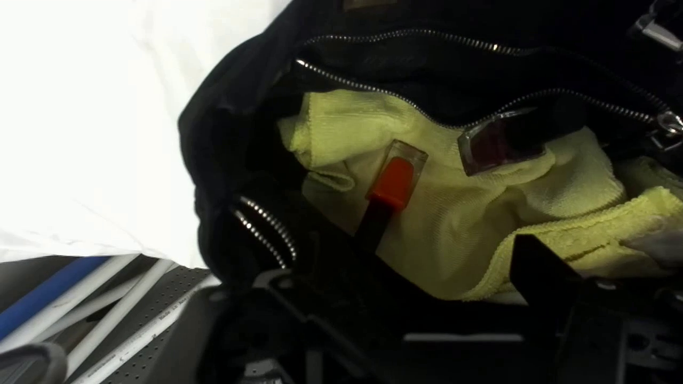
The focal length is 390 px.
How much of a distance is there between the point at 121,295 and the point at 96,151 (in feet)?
2.537

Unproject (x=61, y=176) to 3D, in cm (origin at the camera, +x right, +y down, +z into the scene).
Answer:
(-28.2, -1.8, 39.1)

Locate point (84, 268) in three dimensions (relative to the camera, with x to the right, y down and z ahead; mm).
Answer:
(-680, 193, 1027)

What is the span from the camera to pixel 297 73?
0.202 m

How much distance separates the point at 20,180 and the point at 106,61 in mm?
198

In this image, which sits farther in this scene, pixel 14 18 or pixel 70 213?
pixel 70 213

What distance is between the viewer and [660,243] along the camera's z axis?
0.193 metres

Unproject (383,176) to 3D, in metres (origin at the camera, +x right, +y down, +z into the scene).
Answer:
(0.027, -0.012, 0.266)

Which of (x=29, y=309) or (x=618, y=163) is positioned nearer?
(x=618, y=163)

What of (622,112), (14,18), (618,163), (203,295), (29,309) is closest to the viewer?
(203,295)

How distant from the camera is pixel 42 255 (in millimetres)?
488

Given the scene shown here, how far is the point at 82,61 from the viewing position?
31.5cm

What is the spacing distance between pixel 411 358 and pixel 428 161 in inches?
7.66

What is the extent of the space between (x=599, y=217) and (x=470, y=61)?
0.100 meters

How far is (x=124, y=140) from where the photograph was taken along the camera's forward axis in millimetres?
351

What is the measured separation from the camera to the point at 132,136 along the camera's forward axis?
1.134 ft

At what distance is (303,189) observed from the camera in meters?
0.276

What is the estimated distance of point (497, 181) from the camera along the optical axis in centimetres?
24.4

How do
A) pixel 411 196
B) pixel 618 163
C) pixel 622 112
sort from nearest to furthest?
pixel 622 112, pixel 618 163, pixel 411 196

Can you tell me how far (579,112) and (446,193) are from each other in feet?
0.321

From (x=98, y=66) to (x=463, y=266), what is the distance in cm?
31.8

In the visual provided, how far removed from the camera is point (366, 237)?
27.1 cm

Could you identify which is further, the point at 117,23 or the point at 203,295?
the point at 117,23
